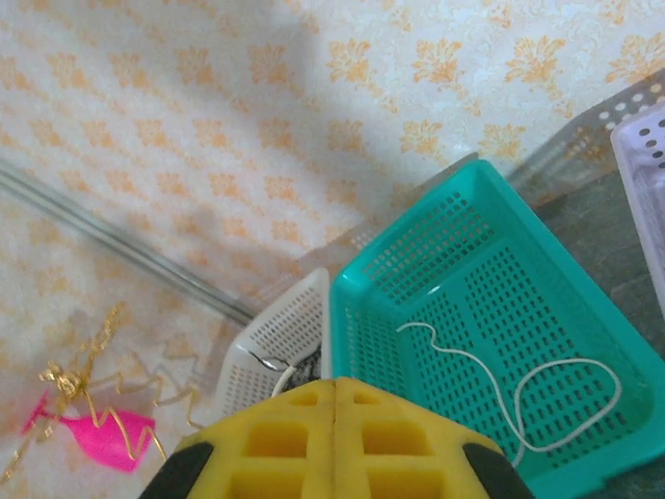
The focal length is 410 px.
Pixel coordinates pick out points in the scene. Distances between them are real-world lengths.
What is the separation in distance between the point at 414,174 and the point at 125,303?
585mm

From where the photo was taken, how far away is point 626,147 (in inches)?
14.44

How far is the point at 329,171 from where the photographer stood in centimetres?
56.5

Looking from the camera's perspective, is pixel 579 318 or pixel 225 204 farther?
pixel 225 204

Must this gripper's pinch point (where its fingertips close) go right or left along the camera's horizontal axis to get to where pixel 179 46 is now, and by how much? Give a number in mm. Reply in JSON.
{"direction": "left", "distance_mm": 183}

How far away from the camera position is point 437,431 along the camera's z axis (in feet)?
0.221

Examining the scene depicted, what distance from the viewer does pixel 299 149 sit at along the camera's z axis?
547 millimetres

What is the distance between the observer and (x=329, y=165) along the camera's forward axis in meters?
0.556

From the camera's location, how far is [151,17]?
1.474ft

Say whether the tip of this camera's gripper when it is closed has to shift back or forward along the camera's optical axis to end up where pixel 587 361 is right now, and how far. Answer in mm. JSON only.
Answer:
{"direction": "forward", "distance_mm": 252}

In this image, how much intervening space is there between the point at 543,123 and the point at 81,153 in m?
0.661

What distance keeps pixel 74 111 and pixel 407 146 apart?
0.474m

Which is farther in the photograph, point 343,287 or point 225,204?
point 225,204

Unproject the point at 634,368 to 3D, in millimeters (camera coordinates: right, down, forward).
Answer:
(177, 73, 239)

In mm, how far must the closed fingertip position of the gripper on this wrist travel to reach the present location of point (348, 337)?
408

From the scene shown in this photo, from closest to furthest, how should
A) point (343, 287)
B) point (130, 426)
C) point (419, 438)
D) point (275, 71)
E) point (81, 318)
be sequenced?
1. point (419, 438)
2. point (275, 71)
3. point (343, 287)
4. point (130, 426)
5. point (81, 318)

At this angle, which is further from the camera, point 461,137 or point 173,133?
point 173,133

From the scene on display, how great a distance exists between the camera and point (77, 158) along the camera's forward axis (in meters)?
0.648

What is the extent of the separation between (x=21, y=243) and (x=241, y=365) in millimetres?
428

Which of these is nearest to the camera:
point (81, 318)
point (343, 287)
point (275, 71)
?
point (275, 71)

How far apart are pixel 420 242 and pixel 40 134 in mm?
601

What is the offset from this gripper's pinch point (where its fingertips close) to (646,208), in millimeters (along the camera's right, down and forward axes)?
(253, -66, 235)

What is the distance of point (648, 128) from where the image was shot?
1.189 ft

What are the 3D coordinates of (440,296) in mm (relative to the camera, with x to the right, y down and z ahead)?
(137, 67, 540)

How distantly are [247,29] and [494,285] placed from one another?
0.402 m

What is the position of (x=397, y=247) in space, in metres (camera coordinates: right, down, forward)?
(0.080, 0.002, 0.537)

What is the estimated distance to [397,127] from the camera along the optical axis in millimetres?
492
